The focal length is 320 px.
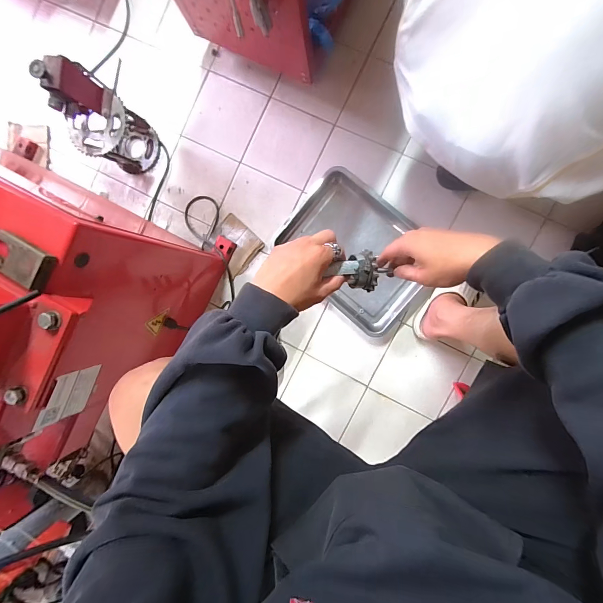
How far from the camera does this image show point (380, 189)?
0.881m

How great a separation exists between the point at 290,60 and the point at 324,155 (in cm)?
26.4

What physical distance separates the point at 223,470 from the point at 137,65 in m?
1.180

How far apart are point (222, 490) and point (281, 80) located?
1.047 metres

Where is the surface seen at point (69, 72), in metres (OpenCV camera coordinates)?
(-0.545, -0.540, 0.747)

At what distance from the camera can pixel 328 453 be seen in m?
0.448

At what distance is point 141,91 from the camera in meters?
0.945

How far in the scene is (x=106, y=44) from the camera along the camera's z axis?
1.010 meters

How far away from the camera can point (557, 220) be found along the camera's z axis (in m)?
0.824

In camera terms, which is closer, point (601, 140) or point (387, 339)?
point (601, 140)

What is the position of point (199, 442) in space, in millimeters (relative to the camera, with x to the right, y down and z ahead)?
(-99, 137, 308)

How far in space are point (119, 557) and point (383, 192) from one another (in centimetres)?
88.7

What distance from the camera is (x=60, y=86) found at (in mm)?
729

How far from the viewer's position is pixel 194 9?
31.44 inches

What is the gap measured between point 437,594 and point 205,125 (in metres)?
1.114

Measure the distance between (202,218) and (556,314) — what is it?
0.901 meters

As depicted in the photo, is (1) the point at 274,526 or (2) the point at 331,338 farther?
(2) the point at 331,338

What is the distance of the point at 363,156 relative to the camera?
894 millimetres

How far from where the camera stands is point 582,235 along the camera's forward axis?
80.7 cm

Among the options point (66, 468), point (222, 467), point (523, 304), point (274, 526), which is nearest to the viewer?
point (523, 304)

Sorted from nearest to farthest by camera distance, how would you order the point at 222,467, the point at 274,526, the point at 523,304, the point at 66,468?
1. the point at 523,304
2. the point at 222,467
3. the point at 274,526
4. the point at 66,468

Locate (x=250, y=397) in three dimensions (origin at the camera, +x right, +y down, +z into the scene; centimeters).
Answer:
(-5.5, 10.3, 34.1)

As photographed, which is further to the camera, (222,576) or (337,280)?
(337,280)
